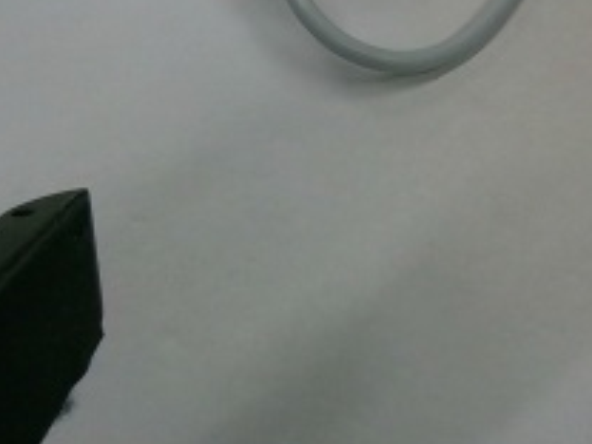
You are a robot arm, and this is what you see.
I'd like to know the distance between the spot at (132, 428) and the spot at (559, 411). Use inches. Use a full sentence.
Answer:
Measured in 3D, the distance from the spot at (132, 428) to the spot at (559, 411) is 4.0 in.
How far is the spot at (505, 402) from me, looking through this camera in inches? Use a full sentence.
Answer:
From the lens, the spot at (505, 402) is about 5.9 in away.
How far is the spot at (559, 411) from where the picture was taken in inches? Use a full sentence.
Answer:
The distance between the lens and the spot at (559, 411) is 5.8 in.
